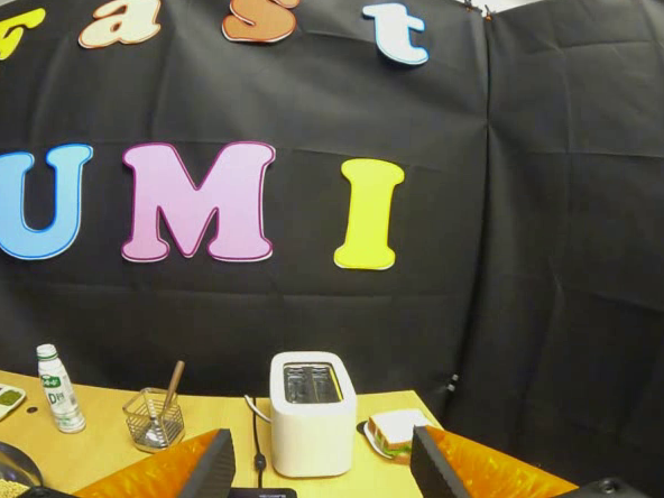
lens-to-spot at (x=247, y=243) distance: 91.0 centimetres.
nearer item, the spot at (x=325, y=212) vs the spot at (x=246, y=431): The spot at (x=246, y=431).
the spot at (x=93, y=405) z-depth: 60.3 centimetres.
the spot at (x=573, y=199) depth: 82.4 centimetres.
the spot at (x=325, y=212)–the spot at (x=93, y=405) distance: 81.3 centimetres.
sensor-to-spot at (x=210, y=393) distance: 88.7 centimetres.
